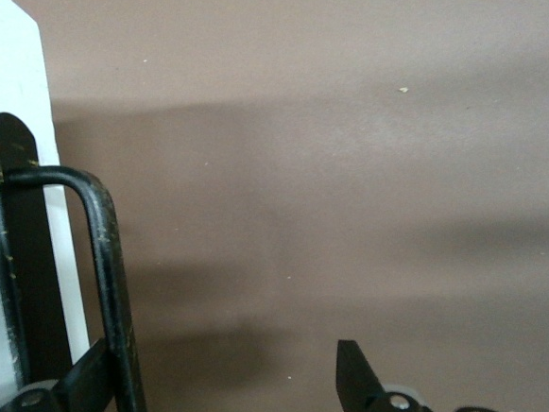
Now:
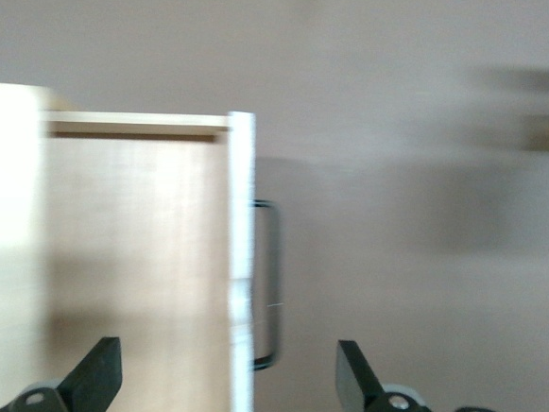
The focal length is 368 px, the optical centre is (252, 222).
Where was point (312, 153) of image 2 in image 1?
[356, 63]
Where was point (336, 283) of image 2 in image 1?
[434, 288]
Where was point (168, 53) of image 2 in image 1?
out of view
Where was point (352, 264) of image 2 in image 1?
[460, 250]
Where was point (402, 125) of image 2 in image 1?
out of view
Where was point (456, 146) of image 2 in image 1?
out of view
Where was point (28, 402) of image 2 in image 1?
on the gripper
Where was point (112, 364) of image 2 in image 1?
on the gripper
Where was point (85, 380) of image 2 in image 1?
on the gripper
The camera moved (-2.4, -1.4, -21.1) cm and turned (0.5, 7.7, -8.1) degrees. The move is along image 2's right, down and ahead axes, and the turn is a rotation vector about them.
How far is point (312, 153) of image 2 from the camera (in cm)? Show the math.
Match in image 1: (356, 63)
Lens distortion: small
With the camera's turn undone = (356, 63) rotated by (-0.5, -7.7, 8.1) degrees = (324, 84)
Disparity in y = 84 - 153 = -69 px
Pixels from centre = 84 - 222 = -138 px
Depth = (focal length * move down - pixels from centre * move ahead) / disparity = (368 * (-1.4) - (-138) * (-21.1)) / (-69) = (-515.2 - 2911.8) / (-69) = -3427 / (-69) = 49.7 cm
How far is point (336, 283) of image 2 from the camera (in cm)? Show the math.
Match in image 1: (434, 288)
Lens distortion: small
With the camera's turn undone = (434, 288) rotated by (-0.5, -7.7, 8.1) degrees = (366, 308)
Disparity in x = 366 - 336 = 30 px
Pixels from centre = 366 - 252 = 114 px
Depth = (focal length * move right - pixels from centre * move ahead) / disparity = (368 * (-2.4) - 114 * (-21.1)) / 30 = (-883.2 - (-2405.4)) / 30 = 1522.2 / 30 = 50.7 cm
